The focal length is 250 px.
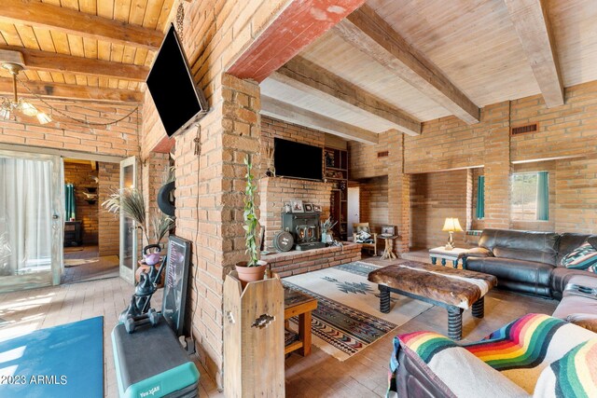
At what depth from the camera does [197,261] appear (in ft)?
6.45

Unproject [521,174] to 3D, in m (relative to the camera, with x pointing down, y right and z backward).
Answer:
(-0.54, 4.98, -5.64)

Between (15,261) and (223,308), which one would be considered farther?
(15,261)

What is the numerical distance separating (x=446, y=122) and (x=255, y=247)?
5381mm

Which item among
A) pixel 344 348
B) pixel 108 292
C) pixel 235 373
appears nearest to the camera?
pixel 235 373

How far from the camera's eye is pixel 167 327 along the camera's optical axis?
1.93m

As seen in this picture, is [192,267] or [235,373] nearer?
[235,373]

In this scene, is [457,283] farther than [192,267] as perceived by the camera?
Yes

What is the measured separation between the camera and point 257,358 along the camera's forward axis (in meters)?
1.38

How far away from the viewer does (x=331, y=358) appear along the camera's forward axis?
203cm

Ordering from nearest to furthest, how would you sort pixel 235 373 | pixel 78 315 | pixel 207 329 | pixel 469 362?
pixel 469 362
pixel 235 373
pixel 207 329
pixel 78 315

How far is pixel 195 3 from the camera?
2166 mm

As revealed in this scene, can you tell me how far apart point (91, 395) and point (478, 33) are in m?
4.51

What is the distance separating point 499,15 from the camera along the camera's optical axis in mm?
2387

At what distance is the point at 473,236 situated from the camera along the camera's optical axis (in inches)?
238

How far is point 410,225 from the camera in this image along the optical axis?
7219 millimetres

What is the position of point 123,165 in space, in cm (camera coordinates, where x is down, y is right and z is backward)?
(-56, -294, -425)

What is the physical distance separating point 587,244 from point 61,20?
6010 millimetres

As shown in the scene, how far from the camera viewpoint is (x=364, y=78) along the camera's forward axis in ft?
12.0

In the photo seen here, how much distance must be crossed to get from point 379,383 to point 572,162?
19.2 ft

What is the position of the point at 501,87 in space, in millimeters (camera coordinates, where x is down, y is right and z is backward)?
(-1747, 3166, -3953)

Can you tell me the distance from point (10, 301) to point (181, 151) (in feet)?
10.1

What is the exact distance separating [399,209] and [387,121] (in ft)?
7.00
